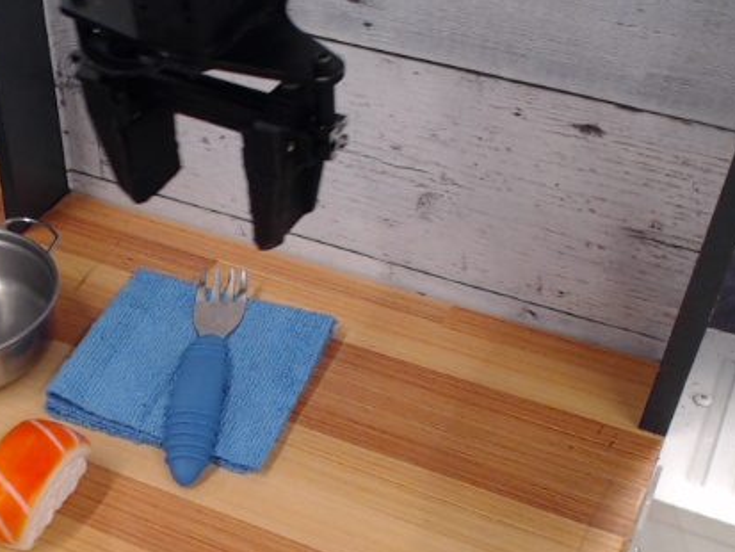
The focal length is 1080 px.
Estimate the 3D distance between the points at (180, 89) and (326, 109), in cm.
5.2
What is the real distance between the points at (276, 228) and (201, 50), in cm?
6.1
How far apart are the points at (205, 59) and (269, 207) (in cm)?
5.0
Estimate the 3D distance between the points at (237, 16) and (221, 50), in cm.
1.2
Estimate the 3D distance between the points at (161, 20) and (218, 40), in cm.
1.8
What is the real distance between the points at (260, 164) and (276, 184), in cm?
0.8
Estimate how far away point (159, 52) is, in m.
0.324
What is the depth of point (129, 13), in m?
0.341
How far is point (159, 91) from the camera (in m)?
0.350
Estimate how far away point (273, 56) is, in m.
0.316
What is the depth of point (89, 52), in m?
0.354
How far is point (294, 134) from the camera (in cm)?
32.5
